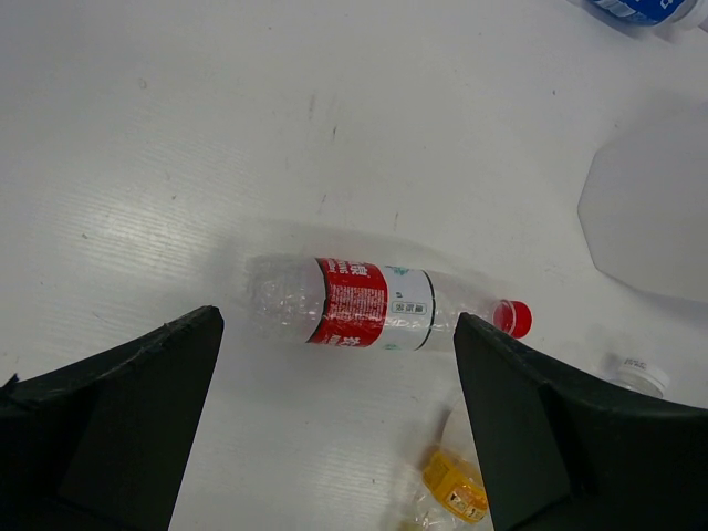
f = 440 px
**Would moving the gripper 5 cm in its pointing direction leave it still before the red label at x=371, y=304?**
yep

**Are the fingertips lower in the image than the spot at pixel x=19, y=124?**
Yep.

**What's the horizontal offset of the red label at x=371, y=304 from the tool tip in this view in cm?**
For the fingers to line up with the red label at x=371, y=304, the hand should shift 1.7 cm to the right.

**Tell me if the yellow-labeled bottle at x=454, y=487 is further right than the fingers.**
yep

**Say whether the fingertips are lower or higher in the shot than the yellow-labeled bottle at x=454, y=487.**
The fingertips are higher in the shot.

